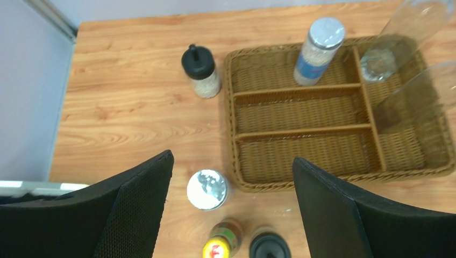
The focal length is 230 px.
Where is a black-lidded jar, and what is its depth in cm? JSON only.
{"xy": [269, 248], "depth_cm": 33.3}
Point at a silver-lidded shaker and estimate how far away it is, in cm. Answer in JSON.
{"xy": [207, 189], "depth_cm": 32.9}
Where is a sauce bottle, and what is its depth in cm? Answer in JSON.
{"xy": [223, 244], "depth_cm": 27.0}
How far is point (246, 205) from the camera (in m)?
0.461
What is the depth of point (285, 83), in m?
0.521
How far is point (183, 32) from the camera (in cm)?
59.0
